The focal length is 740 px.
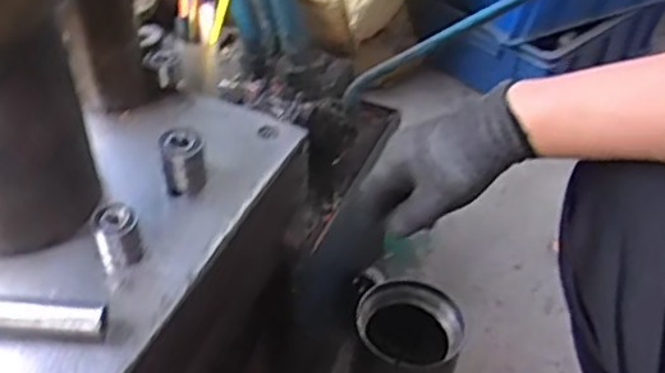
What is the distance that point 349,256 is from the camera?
36.61 inches

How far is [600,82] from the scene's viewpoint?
21.84 inches

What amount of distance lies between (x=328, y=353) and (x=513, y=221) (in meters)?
0.384

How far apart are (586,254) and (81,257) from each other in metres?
0.388

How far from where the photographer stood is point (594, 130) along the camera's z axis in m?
0.548

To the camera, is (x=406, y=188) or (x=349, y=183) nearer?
(x=406, y=188)

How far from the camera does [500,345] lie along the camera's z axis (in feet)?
3.489

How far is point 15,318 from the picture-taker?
47.6cm

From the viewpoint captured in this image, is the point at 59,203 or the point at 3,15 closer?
the point at 3,15

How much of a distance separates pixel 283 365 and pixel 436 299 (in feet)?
0.670

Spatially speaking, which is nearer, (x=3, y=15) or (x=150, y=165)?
(x=3, y=15)

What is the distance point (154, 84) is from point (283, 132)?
0.445 feet

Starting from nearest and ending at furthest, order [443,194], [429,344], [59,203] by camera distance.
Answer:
[59,203] < [443,194] < [429,344]

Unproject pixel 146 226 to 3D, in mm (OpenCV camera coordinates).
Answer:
(-147, 32, 574)

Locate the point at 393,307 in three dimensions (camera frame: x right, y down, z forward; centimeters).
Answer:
(7.1, 14.4, 90.3)

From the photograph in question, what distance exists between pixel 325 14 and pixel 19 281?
48.2 centimetres

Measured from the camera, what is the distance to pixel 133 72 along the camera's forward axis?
0.667 m

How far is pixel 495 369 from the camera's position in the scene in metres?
1.037

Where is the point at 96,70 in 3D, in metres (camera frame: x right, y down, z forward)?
(-0.210, -0.104, 0.643)

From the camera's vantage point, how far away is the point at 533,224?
45.88 inches

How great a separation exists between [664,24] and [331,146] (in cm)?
117.1

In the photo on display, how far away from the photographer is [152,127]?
651 millimetres

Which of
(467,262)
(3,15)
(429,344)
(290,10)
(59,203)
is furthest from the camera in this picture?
(467,262)
